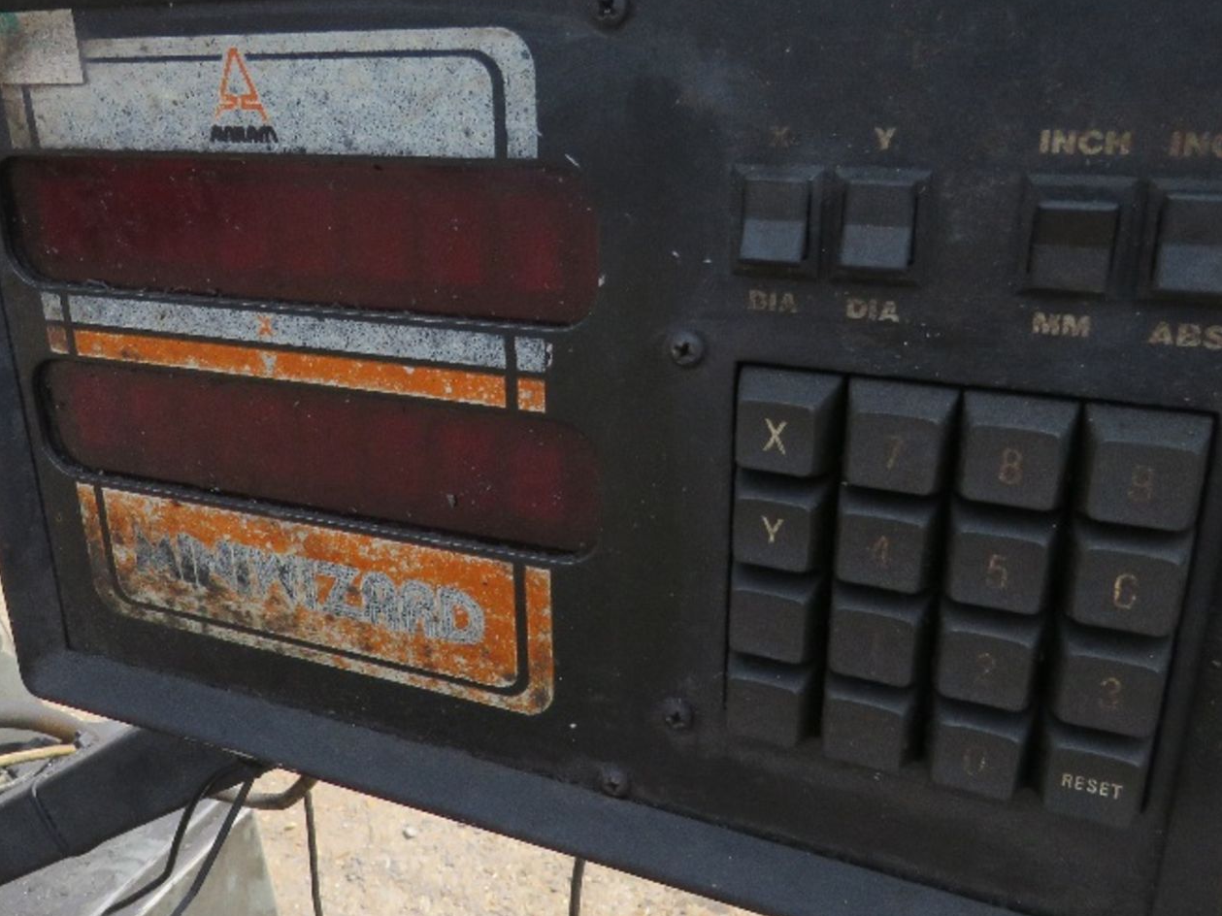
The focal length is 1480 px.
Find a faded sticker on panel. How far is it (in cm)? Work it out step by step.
Location: (301, 95)
Edges: (29, 99), (536, 91)
Apparent span = √((536 − 29)² + (99 − 91)²) = 507 px
Real span ≈ 9.5 cm
Distance from the camera = focal length × real span / apparent span = 1480 × 9.5 / 507 = 27.7 cm
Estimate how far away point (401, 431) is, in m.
0.30
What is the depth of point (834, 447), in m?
0.25
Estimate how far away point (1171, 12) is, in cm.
21.7
